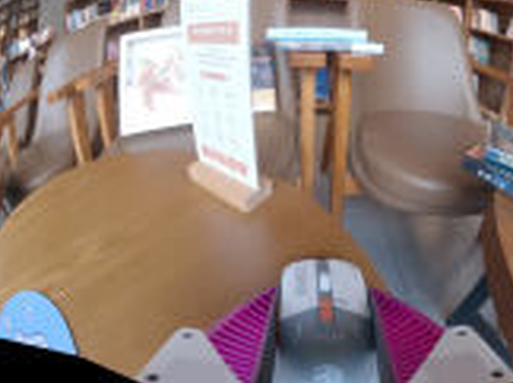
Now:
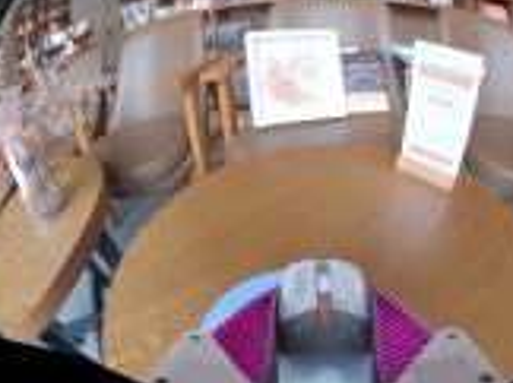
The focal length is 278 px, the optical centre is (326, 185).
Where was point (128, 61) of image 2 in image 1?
[49, 72]
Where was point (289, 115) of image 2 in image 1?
[159, 121]
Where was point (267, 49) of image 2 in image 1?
[142, 50]
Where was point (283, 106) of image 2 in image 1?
[154, 111]
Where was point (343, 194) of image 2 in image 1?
[111, 214]
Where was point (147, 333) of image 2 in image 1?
out of view
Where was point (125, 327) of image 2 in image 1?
out of view
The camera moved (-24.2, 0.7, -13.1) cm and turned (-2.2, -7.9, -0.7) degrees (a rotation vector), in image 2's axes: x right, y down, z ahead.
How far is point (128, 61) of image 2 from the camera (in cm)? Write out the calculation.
Match in image 1: (49, 72)
Lens distortion: too large to triangulate
Depth ≈ 84.7 cm
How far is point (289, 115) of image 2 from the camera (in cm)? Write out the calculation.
Match in image 1: (159, 121)
Lens distortion: too large to triangulate
Depth ≈ 80.2 cm
